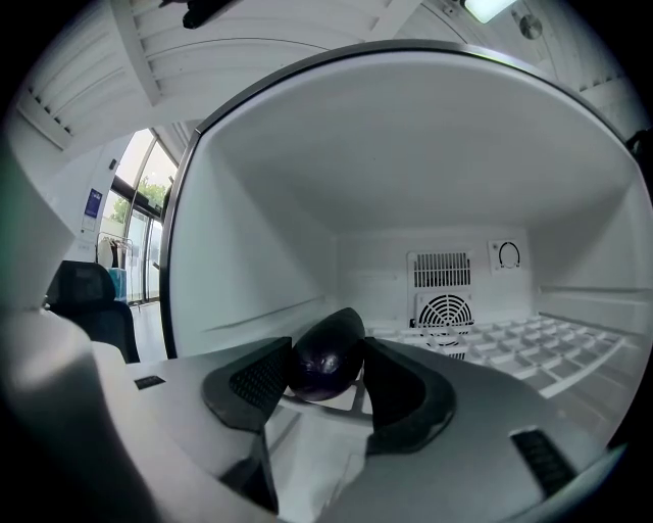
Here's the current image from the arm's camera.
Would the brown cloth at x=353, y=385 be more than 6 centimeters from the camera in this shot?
I can't tell, because I don't see any brown cloth.
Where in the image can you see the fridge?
x=254, y=246
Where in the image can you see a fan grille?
x=443, y=306
